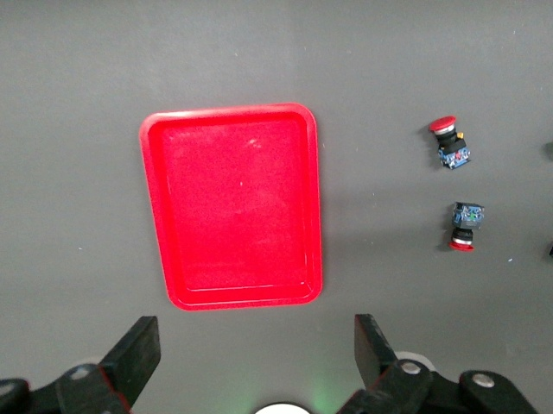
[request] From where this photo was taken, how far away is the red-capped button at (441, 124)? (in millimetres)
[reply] 503 mm
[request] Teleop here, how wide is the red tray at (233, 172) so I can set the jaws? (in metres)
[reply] 0.266 m
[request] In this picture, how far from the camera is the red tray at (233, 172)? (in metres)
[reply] 0.537 m
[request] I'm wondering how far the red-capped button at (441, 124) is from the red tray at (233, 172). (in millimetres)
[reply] 326 mm
